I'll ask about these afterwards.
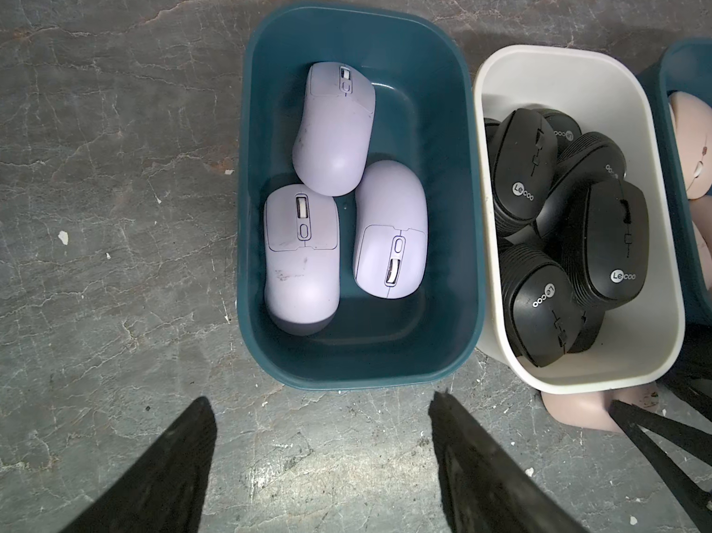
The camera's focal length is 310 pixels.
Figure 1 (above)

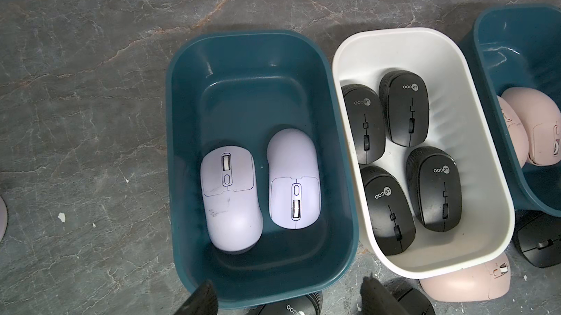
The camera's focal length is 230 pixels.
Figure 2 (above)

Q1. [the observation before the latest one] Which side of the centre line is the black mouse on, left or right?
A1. right

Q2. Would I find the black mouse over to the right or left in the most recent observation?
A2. right

